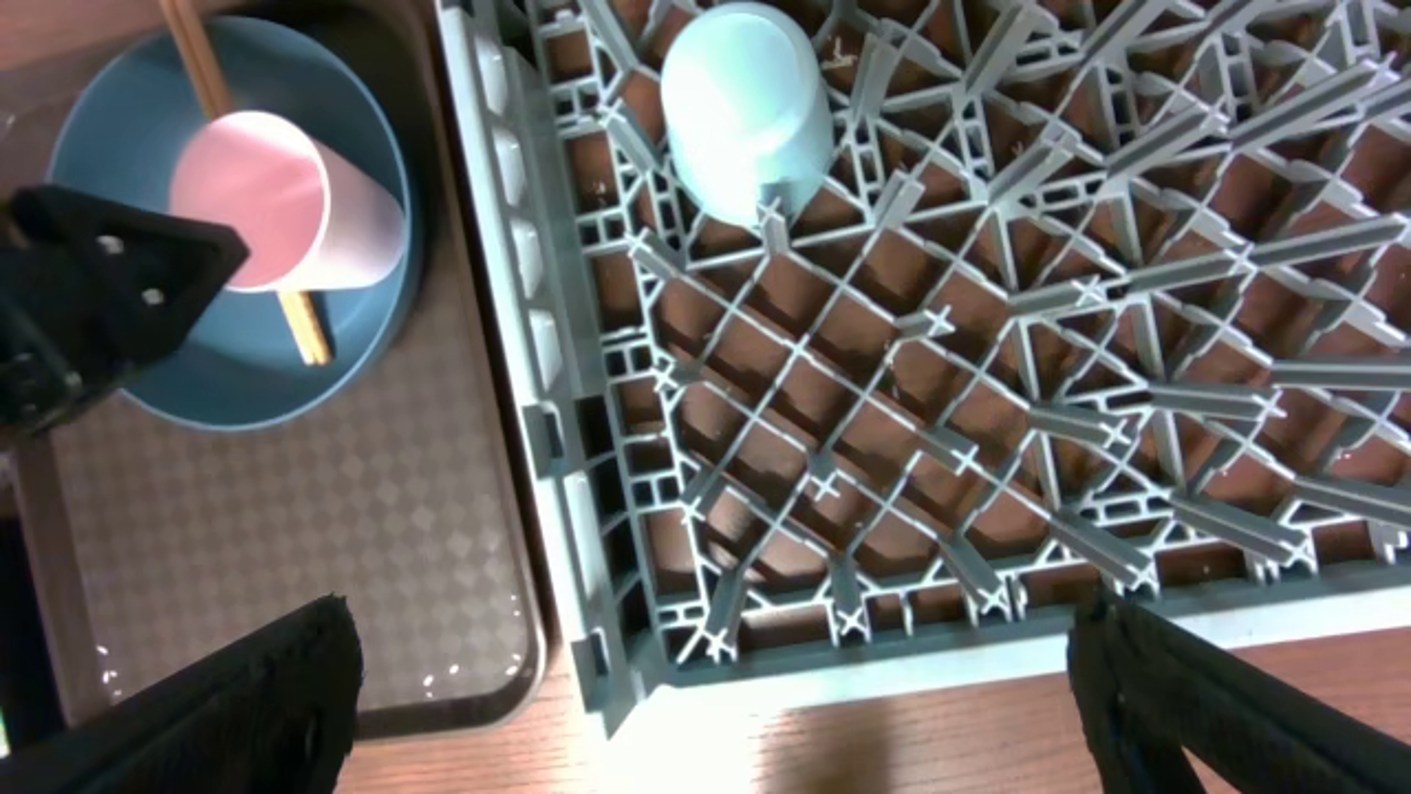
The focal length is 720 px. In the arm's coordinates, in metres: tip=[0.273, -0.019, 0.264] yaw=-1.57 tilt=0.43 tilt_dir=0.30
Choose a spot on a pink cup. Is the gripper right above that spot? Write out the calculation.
Pink cup: at (261, 179)
Spot straight below the gripper: (772, 456)
Gap right in the picture ~ -0.227 m
Gap up in the picture ~ 0.126 m
Picture right, in the arm's axes = (cos(yaw), sin(yaw)) = (cos(-1.57), sin(-1.57)) = (0.001, -1.000)
Picture up, in the arm's axes = (-sin(yaw), cos(yaw)) = (1.000, 0.001)
Move = gap right * picture right + gap up * picture up = -0.227 * (0.001, -1.000) + 0.126 * (1.000, 0.001) = (0.126, 0.227) m
New position = tip + move = (0.273, -0.019) + (0.126, 0.227) = (0.399, 0.208) m
Distance to move = sqrt(0.126**2 + 0.227**2) = 0.260 m
Lined up (within 0.02 m)? 0.260 >= 0.02, so no
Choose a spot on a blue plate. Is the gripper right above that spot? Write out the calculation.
Blue plate: at (237, 384)
Spot straight below the gripper: (772, 456)
Gap right in the picture ~ -0.290 m
Gap up in the picture ~ 0.033 m
Picture right, in the arm's axes = (cos(yaw), sin(yaw)) = (cos(-1.57), sin(-1.57)) = (0.001, -1.000)
Picture up, in the arm's axes = (-sin(yaw), cos(yaw)) = (1.000, 0.001)
Move = gap right * picture right + gap up * picture up = -0.290 * (0.001, -1.000) + 0.033 * (1.000, 0.001) = (0.033, 0.290) m
New position = tip + move = (0.273, -0.019) + (0.033, 0.290) = (0.306, 0.271) m
Distance to move = sqrt(0.033**2 + 0.290**2) = 0.292 m
Lined up (within 0.02 m)? 0.292 >= 0.02, so no
